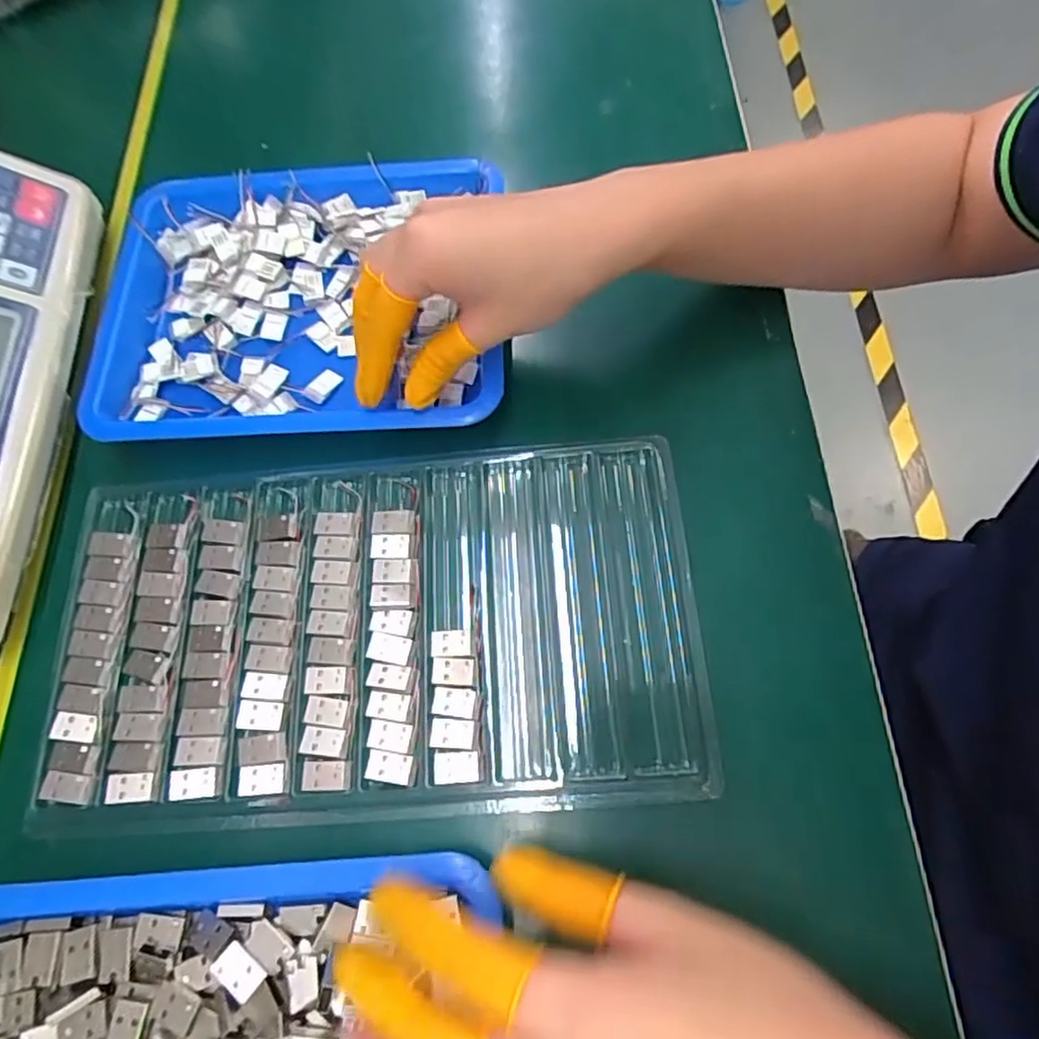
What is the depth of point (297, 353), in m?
0.347
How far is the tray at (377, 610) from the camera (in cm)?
30.2
